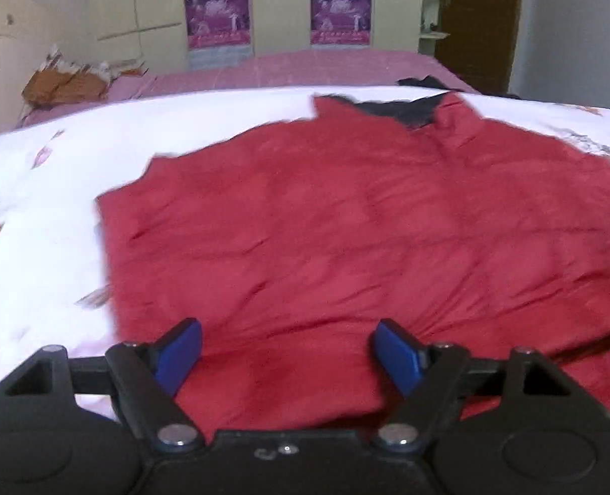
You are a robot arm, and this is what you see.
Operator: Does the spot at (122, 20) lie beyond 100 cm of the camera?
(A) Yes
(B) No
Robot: A
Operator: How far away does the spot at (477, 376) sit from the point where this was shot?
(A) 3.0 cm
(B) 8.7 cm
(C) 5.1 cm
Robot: B
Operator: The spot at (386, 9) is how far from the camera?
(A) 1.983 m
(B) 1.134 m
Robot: A
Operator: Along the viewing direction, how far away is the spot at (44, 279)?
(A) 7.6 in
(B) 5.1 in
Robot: A
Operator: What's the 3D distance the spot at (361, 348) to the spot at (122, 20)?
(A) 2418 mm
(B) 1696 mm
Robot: A
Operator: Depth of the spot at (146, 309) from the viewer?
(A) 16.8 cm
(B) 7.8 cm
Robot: A
